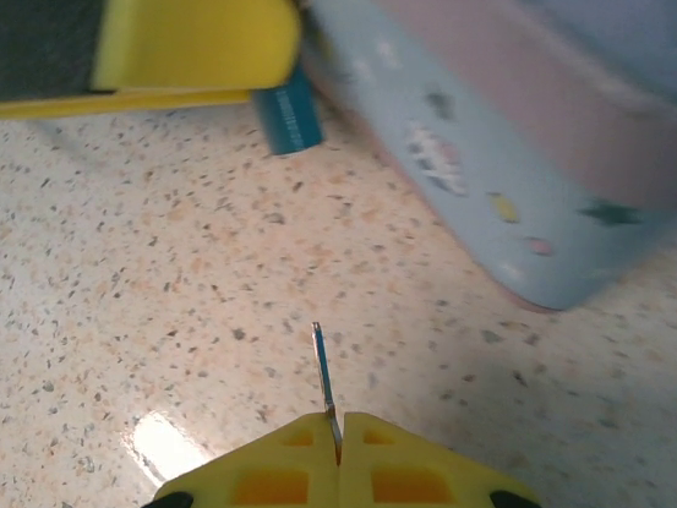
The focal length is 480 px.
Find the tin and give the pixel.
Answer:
[513,147]

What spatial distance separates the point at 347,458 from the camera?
0.072 metres

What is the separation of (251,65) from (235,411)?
93mm

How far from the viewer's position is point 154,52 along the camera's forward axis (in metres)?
0.075

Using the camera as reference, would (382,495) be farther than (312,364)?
No

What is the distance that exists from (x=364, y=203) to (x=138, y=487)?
0.106m

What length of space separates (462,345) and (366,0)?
84mm

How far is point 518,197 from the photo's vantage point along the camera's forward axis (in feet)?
0.252

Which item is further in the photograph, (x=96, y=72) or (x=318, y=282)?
(x=318, y=282)

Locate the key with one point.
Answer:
[325, 373]

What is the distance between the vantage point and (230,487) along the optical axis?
0.213 feet

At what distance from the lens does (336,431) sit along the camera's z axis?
82mm

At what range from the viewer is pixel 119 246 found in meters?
0.162

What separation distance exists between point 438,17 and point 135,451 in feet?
0.457

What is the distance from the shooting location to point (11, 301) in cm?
16.9

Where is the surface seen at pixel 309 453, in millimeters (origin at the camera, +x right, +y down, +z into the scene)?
(-5, 31, 74)

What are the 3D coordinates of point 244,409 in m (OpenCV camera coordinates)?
(-0.027, 0.044, 0.135)

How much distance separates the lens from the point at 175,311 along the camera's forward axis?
15.0 centimetres

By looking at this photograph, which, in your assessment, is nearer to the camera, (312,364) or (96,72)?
(96,72)
